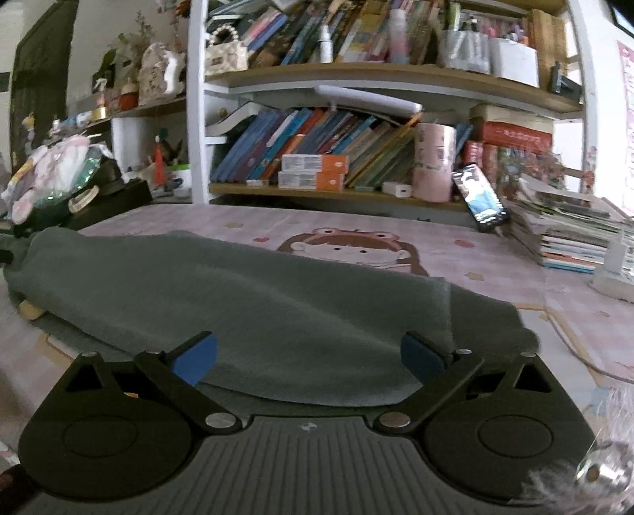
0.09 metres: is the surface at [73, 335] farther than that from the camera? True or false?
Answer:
true
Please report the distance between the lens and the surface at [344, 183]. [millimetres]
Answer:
663 millimetres
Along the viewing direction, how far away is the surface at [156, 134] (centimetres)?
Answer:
100.0 centimetres
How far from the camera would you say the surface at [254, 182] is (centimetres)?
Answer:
71.9 centimetres
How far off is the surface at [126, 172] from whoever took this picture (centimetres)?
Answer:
88.5 centimetres
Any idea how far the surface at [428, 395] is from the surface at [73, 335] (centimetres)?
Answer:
28.8 centimetres
